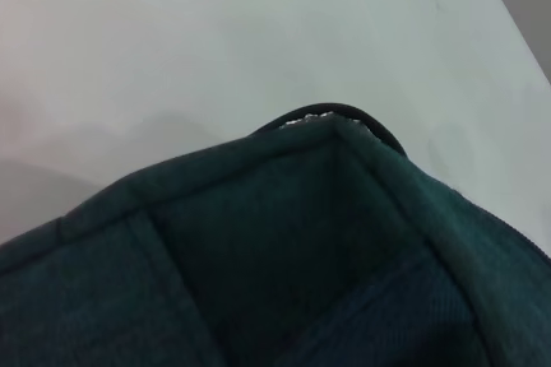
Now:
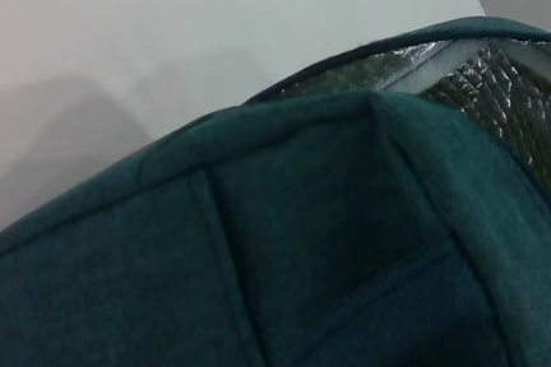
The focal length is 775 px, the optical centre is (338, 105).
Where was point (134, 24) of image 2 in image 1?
[194, 81]
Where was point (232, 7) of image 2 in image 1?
[278, 55]
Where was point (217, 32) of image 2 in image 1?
[265, 80]
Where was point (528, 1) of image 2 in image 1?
out of view
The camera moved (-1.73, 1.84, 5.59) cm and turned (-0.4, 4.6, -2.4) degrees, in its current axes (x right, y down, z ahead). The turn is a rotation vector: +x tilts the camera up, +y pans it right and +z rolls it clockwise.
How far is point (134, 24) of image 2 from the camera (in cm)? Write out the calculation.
Same point in image 1: (194, 81)
Lens distortion: small
Without the rotation = (194, 81) rotated by (0.4, -4.6, 2.4) degrees = (130, 68)
Shift in y = 68 − 24 = 44 px
Pixels from centre = 68 − 105 = -37 px
Depth = (focal length × move down − pixels from centre × move ahead) ÷ shift = (775 × 1.84 − (-37) × 5.59) ÷ 44 = (1426 − (-206.83)) ÷ 44 = 1632.83 ÷ 44 = 37.1 cm
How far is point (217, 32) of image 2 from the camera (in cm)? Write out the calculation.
Same point in image 1: (265, 80)
Lens distortion: small
Without the rotation = (265, 80) rotated by (0.4, -4.6, 2.4) degrees = (203, 70)
Shift in y = 70 − 32 = 38 px
Pixels from centre = 70 − 105 = -35 px
Depth = (focal length × move down − pixels from centre × move ahead) ÷ shift = (775 × 1.84 − (-35) × 5.59) ÷ 38 = (1426 − (-195.65)) ÷ 38 = 1621.65 ÷ 38 = 42.7 cm
